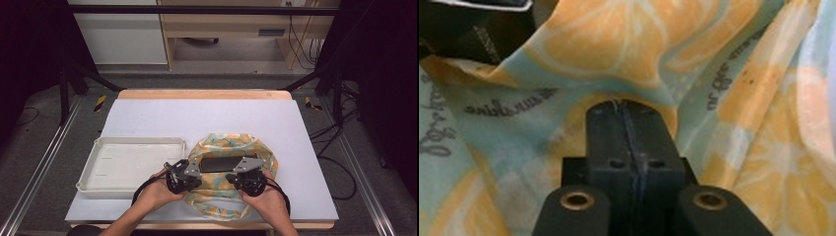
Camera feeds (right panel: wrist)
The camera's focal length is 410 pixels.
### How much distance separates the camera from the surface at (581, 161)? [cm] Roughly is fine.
9 cm

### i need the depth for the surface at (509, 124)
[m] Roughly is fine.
0.10 m

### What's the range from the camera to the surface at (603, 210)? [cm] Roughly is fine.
7 cm

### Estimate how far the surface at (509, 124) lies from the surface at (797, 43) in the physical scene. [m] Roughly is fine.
0.09 m

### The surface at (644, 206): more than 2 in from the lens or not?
yep

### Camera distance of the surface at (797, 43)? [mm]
129 mm

